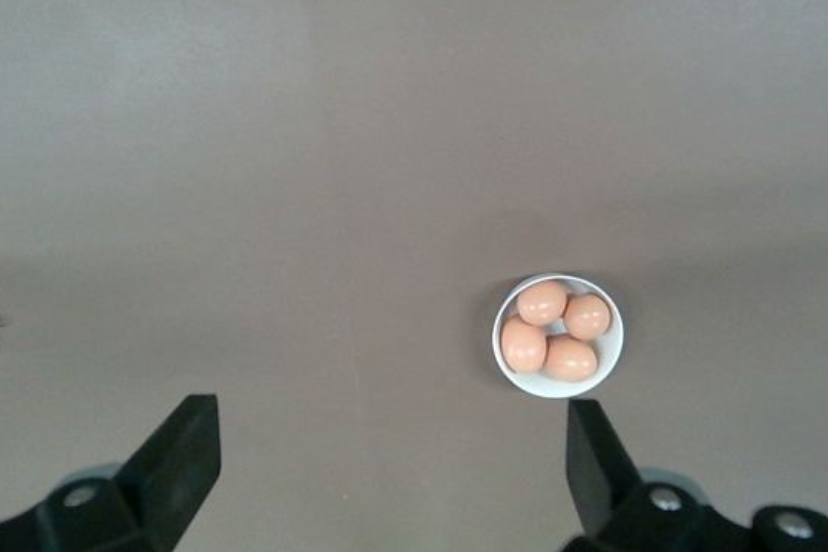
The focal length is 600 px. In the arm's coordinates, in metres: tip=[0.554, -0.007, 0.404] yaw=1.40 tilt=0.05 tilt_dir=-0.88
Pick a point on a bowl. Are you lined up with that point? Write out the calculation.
Bowl: pixel (537, 384)
Going straight down, the gripper lands at: (434, 194)
Gap right in the picture ≈ 0.093 m
Gap up in the picture ≈ -0.170 m
Picture right, in the arm's axes = (cos(yaw), sin(yaw)) = (cos(1.40), sin(1.40)) = (0.170, 0.985)
Picture up, in the arm's axes = (-sin(yaw), cos(yaw)) = (-0.985, 0.170)
Move = gap right * picture right + gap up * picture up = 0.093 * (0.170, 0.985) + (-0.170) * (-0.985, 0.170) = (0.183, 0.063) m
Target = tip + move = (0.554, -0.007) + (0.183, 0.063) = (0.737, 0.056) m
Distance to move = sqrt(0.183^2 + 0.063^2) = 0.194 m
Lined up (within 0.02 m)? 0.194 >= 0.02, so no
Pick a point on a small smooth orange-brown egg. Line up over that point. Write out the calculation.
Small smooth orange-brown egg: pixel (589, 315)
Going straight down, the gripper lands at: (434, 194)
Gap right in the picture ≈ 0.137 m
Gap up in the picture ≈ -0.102 m
Picture right, in the arm's axes = (cos(yaw), sin(yaw)) = (cos(1.40), sin(1.40)) = (0.170, 0.985)
Picture up, in the arm's axes = (-sin(yaw), cos(yaw)) = (-0.985, 0.170)
Move = gap right * picture right + gap up * picture up = 0.137 * (0.170, 0.985) + (-0.102) * (-0.985, 0.170) = (0.124, 0.118) m
Target = tip + move = (0.554, -0.007) + (0.124, 0.118) = (0.678, 0.111) m
Distance to move = sqrt(0.124^2 + 0.118^2) = 0.171 m
Lined up before the move (within 0.02 m)? 0.171 >= 0.02, so no
